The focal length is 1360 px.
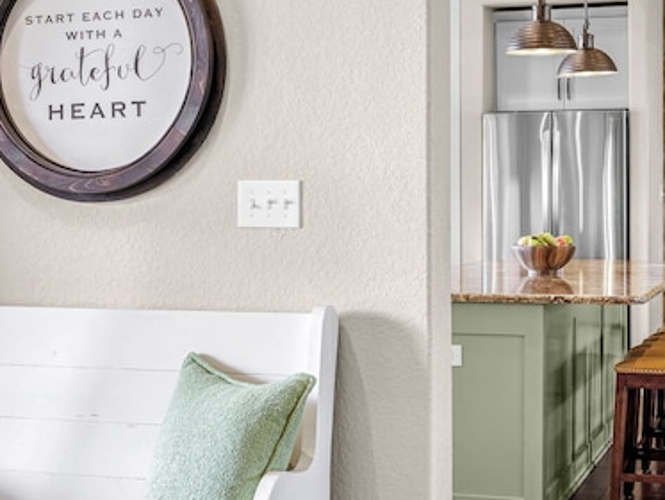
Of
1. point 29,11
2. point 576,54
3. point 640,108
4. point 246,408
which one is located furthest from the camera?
point 640,108

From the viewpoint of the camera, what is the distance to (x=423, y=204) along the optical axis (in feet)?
10.1

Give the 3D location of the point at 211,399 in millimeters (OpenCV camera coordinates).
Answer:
(-263, 323, 2942)

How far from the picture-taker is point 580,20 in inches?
301

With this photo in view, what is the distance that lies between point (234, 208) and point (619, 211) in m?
4.64

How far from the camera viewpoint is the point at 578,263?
274 inches

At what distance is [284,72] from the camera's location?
10.5 feet

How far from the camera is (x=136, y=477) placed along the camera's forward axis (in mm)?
3136

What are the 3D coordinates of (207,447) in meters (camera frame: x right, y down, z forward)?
(-0.26, 0.41, 2.84)

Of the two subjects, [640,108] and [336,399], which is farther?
[640,108]

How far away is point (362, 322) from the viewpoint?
3142 mm

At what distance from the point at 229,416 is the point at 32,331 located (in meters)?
0.71

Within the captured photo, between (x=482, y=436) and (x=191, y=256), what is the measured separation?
6.12 ft

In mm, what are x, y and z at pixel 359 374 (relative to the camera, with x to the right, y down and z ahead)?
(62, 288, 3151)

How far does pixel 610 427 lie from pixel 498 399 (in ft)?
5.64

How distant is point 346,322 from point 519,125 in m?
4.71

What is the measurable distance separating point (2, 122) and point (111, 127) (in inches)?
11.5

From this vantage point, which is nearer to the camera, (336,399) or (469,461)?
(336,399)

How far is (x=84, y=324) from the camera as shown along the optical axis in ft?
10.8

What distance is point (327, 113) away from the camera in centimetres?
317

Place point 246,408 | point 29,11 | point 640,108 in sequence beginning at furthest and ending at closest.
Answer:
point 640,108, point 29,11, point 246,408

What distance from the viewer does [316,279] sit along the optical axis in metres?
3.18
